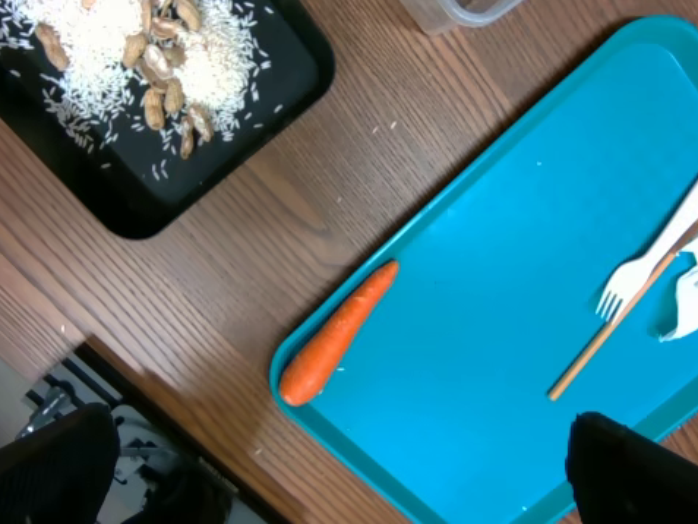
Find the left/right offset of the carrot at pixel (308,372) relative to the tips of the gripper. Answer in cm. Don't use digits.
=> three centimetres left
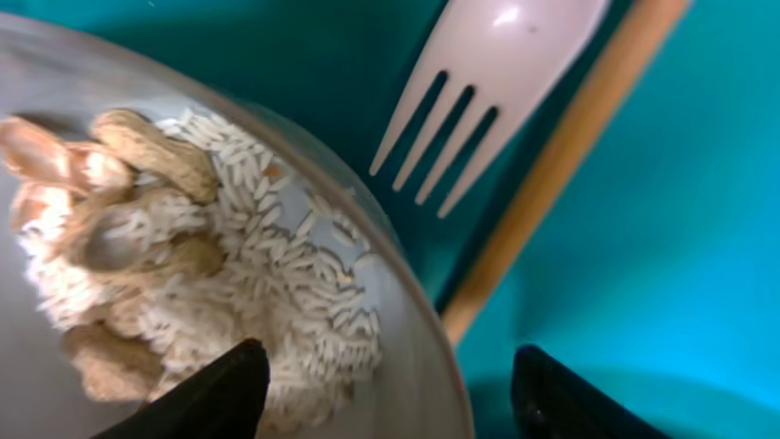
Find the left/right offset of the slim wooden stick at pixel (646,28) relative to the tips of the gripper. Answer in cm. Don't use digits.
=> four centimetres right
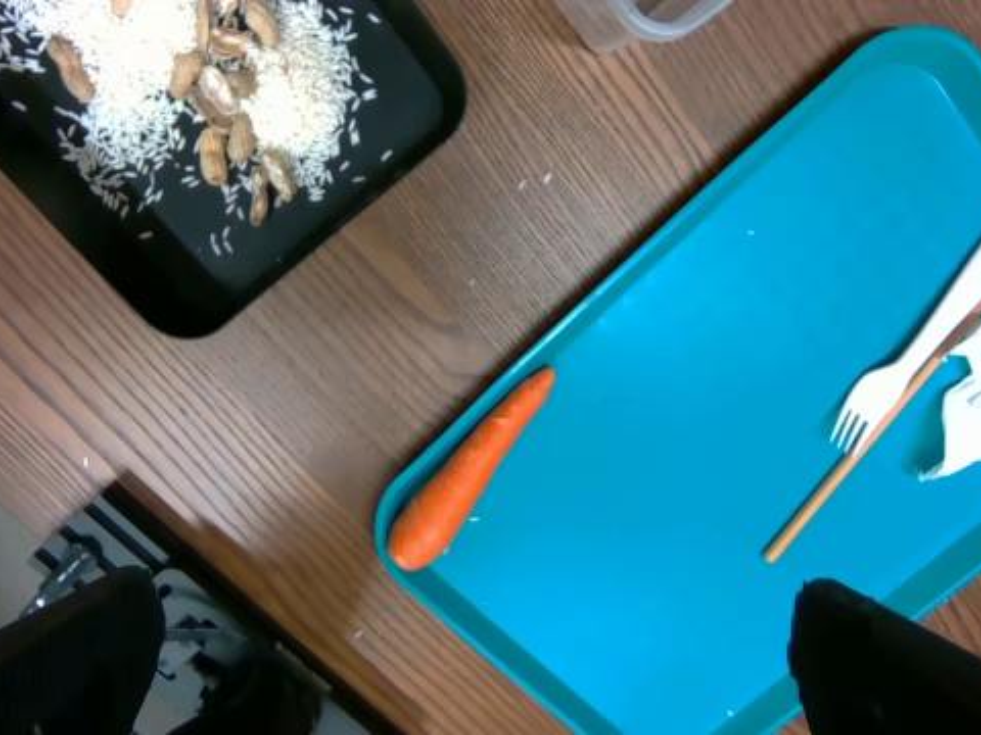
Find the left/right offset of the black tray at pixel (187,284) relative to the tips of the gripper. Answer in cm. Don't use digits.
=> fifteen centimetres left
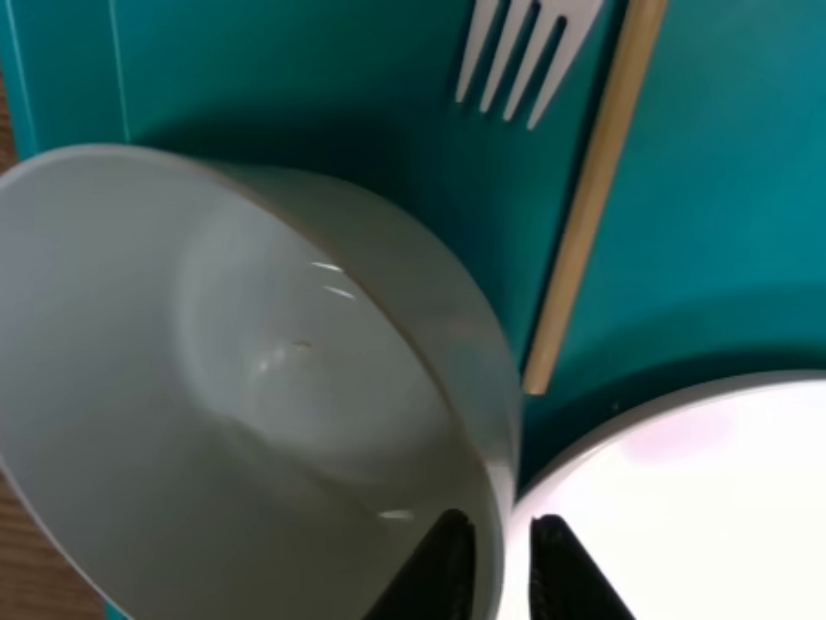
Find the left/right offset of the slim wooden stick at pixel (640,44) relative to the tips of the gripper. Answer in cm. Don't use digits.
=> three centimetres right
